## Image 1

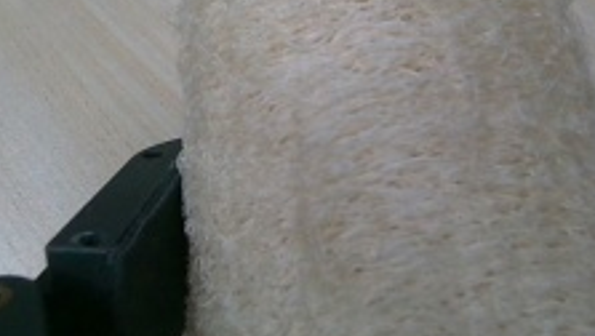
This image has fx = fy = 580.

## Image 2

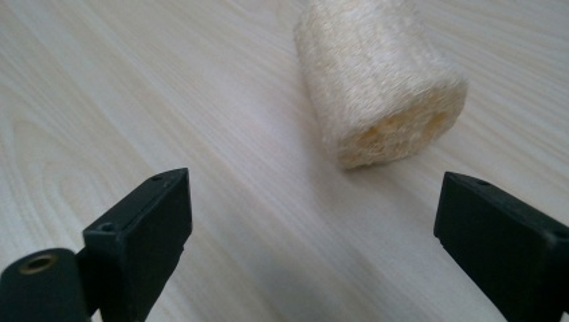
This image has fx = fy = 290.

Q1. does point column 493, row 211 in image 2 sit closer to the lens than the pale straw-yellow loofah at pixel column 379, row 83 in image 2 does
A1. Yes

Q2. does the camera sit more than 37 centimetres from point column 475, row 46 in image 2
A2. No

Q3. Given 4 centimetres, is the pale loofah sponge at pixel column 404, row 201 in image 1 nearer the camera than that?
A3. No

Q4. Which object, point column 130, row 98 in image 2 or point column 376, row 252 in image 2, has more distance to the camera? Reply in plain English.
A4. Farther: point column 130, row 98 in image 2

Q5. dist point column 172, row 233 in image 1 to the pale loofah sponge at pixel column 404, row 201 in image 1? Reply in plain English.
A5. Looks like 3.2 centimetres.

